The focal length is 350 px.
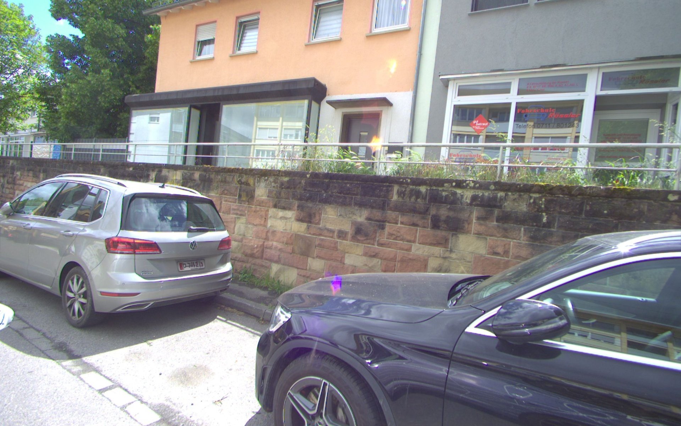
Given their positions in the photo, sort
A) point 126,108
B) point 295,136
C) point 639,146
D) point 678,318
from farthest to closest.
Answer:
point 126,108 > point 295,136 > point 639,146 > point 678,318

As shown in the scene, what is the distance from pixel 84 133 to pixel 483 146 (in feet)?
59.3

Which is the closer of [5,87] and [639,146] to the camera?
[639,146]

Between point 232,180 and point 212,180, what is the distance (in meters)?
0.56

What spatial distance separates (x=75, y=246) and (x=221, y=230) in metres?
1.53

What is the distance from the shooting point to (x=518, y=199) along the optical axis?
12.7 ft

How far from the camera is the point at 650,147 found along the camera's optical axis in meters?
3.42

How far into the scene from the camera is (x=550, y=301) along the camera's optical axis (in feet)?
9.04

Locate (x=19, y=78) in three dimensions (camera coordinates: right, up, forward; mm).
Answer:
(-19260, 8241, 20891)

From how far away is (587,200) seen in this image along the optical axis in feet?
11.6

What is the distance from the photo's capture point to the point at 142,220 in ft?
12.0

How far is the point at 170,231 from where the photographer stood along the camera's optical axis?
12.4 feet

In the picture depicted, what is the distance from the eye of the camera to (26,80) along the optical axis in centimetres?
1927

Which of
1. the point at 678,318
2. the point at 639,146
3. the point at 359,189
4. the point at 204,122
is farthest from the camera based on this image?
the point at 204,122

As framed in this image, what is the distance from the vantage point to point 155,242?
12.1ft

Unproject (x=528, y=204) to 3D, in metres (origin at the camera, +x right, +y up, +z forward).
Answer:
(2.04, 0.19, 3.82)

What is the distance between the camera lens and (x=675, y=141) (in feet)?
10.8

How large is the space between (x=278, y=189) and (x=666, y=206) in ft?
15.4

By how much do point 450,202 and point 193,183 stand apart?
16.0 feet

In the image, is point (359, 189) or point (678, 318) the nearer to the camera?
point (678, 318)

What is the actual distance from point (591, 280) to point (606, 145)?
9.37 feet

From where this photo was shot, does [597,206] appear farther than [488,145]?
No

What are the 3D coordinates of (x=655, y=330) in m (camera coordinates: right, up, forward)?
(2.19, -0.73, 2.45)
